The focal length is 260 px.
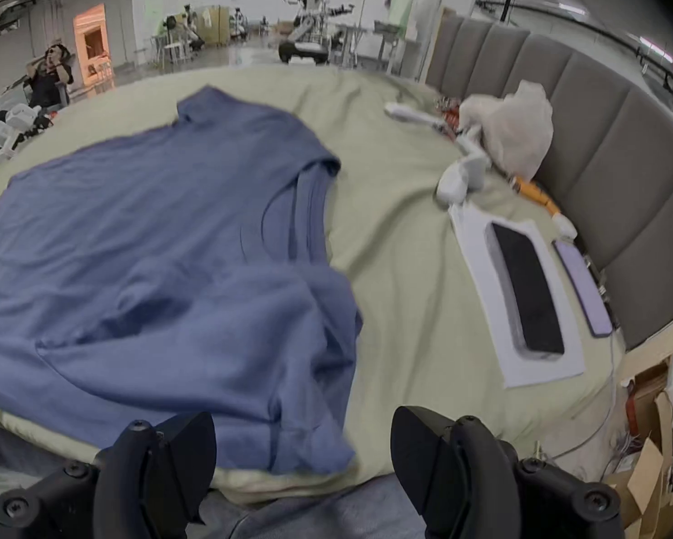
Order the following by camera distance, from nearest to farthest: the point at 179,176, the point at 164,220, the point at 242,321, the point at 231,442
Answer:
the point at 231,442 → the point at 242,321 → the point at 164,220 → the point at 179,176

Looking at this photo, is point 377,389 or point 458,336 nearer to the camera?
point 377,389

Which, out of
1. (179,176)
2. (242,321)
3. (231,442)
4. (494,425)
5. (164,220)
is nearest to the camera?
(231,442)

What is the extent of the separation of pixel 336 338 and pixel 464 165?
1.009 ft

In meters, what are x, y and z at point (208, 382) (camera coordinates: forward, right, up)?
(0.105, -0.061, -0.054)

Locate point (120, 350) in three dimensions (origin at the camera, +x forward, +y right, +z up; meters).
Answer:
(0.110, -0.127, -0.045)

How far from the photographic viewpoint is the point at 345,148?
33.7 centimetres

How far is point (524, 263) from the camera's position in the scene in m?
0.246

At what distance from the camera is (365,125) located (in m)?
0.405

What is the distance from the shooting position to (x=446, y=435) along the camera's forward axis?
0.070 metres

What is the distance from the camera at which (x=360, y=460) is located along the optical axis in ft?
0.395

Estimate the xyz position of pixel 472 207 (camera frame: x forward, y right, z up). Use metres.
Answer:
(0.300, 0.174, 0.082)

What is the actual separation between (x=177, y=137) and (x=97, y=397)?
364mm

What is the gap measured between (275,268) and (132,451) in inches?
5.22

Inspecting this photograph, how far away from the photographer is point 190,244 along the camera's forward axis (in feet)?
0.633

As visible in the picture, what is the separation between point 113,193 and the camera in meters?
0.219

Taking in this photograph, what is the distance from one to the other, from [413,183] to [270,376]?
0.287m

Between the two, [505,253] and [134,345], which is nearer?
[134,345]

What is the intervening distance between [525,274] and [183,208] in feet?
1.177

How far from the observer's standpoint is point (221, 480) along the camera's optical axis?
8.9 cm

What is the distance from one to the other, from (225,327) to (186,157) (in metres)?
0.268

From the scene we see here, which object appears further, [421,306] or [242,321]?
[421,306]

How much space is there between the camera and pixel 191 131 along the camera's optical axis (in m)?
0.315
